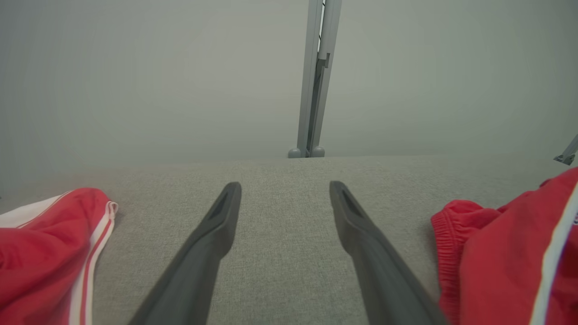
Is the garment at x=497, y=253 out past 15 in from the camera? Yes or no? no
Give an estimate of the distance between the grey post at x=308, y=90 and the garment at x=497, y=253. around 53.0 cm
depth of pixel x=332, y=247 around 22.0 cm
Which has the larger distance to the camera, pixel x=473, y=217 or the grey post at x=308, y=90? the grey post at x=308, y=90
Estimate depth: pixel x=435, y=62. around 59.3 cm
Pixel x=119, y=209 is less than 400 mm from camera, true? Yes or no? yes
